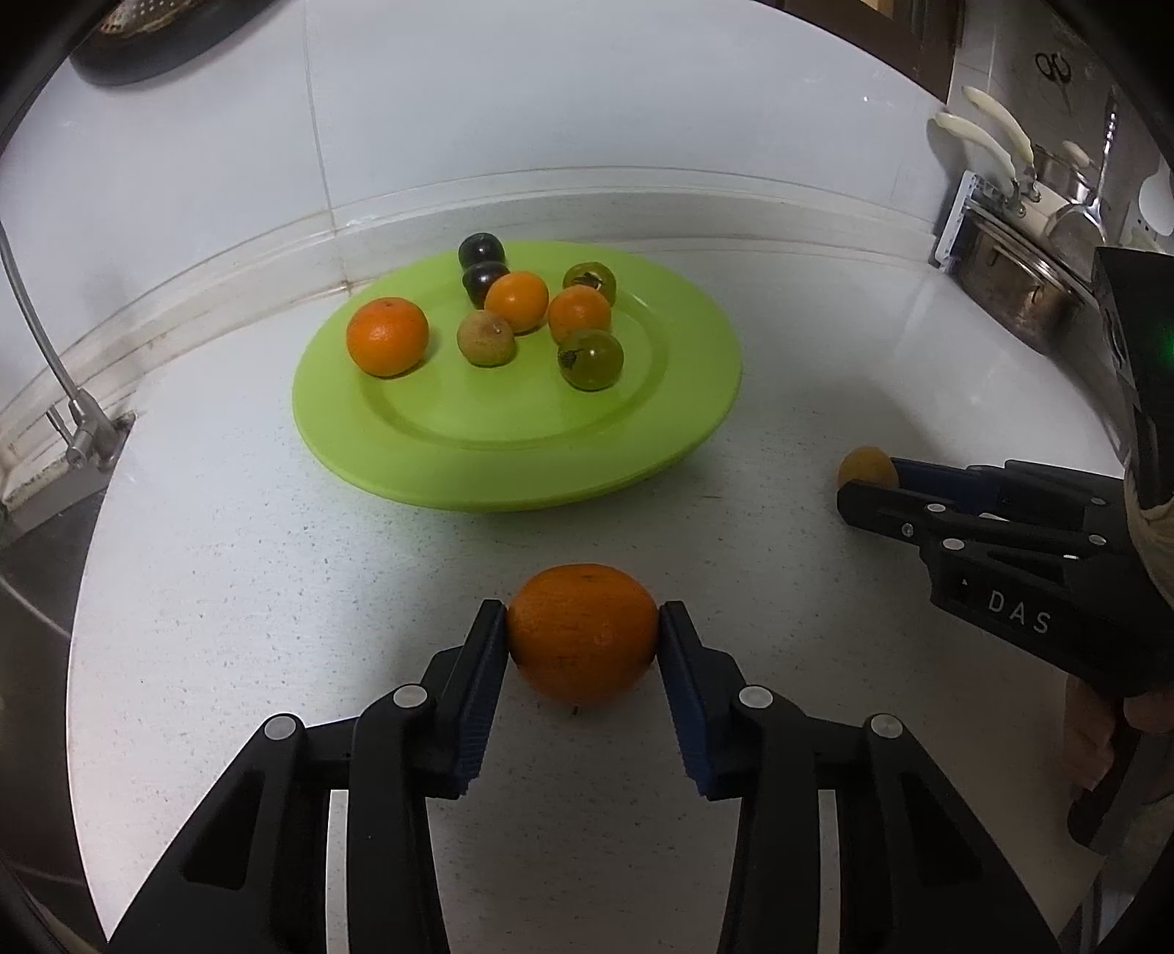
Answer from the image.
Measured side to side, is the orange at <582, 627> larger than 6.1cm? no
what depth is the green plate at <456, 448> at roughly 16.5cm
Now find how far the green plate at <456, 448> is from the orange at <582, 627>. roughly 9.4cm
